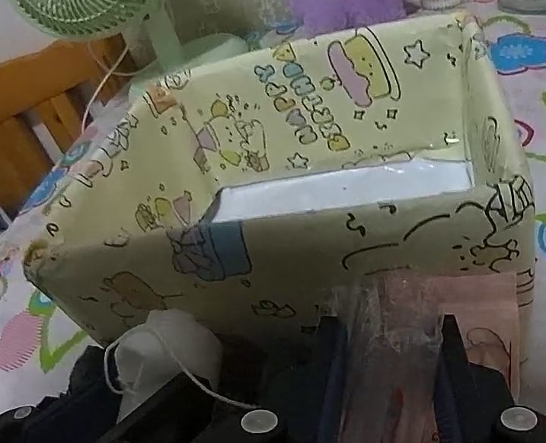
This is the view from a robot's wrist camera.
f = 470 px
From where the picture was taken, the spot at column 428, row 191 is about 25 cm away.
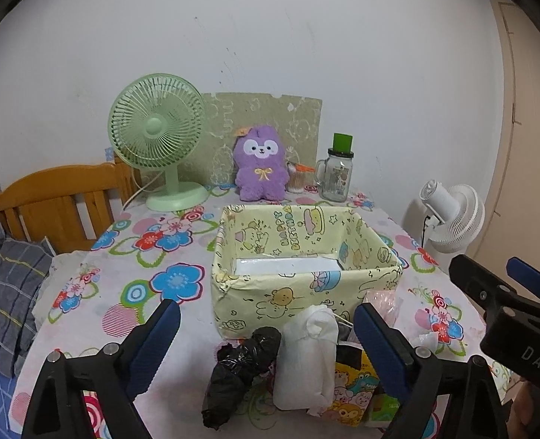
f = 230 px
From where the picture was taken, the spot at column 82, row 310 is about 23 cm away.
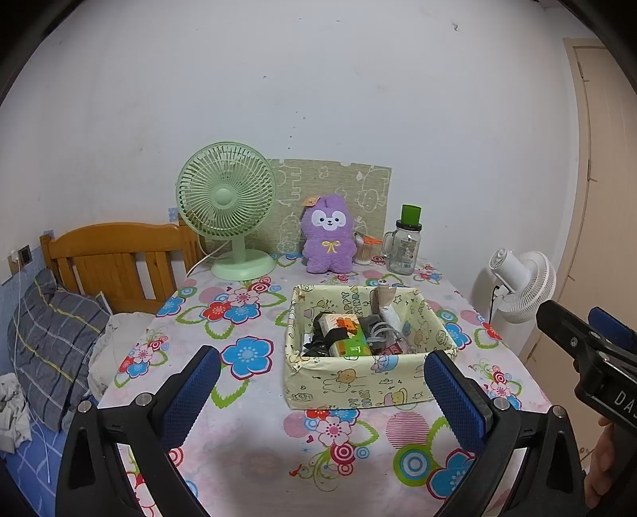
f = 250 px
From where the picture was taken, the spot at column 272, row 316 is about 46 cm away.
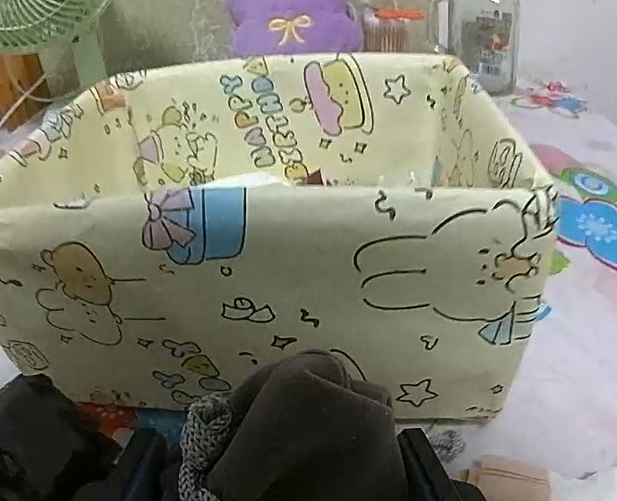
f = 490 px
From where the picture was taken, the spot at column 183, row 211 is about 12 cm away.
